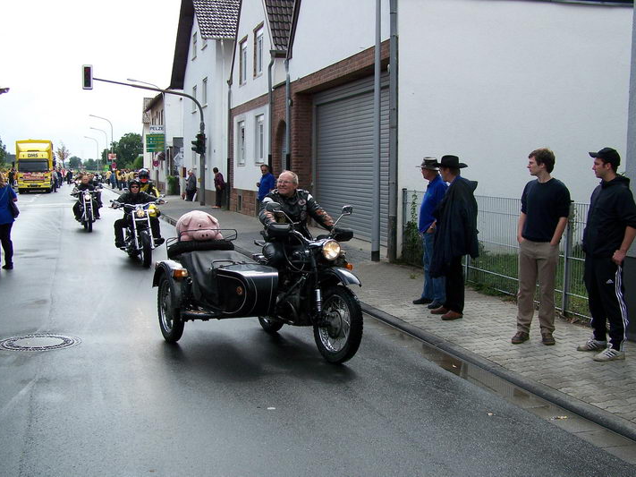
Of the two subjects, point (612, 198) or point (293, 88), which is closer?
point (612, 198)

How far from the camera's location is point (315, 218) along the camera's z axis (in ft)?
24.2

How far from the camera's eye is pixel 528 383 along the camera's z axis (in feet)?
19.7

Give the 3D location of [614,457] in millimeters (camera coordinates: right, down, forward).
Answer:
(1834, 1358, 4568)

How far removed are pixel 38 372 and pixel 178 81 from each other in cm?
4041

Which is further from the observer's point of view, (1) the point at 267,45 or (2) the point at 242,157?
(2) the point at 242,157

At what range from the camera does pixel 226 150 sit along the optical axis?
32723 mm

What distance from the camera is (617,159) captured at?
6.57 metres

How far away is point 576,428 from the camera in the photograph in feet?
16.8

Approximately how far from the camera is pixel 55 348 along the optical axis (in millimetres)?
7001

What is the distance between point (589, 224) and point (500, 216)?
3.82 metres

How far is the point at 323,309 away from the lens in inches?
260

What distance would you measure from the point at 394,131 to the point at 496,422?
9.17 m

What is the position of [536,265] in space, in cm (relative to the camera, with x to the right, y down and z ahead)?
(214, 26, 721)

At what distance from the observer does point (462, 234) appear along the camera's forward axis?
27.5 feet

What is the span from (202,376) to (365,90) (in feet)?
37.4

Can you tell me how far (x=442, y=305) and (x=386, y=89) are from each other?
677cm

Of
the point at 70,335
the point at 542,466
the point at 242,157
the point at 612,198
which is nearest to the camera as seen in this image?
the point at 542,466

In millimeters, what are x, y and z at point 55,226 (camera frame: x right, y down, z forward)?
(-7970, -353, 22084)

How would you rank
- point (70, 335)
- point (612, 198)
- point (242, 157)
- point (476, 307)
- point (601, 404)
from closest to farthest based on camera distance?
point (601, 404) → point (612, 198) → point (70, 335) → point (476, 307) → point (242, 157)

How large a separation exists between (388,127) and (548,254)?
7465 millimetres

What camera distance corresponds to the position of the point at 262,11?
24833 millimetres

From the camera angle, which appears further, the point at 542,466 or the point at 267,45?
the point at 267,45
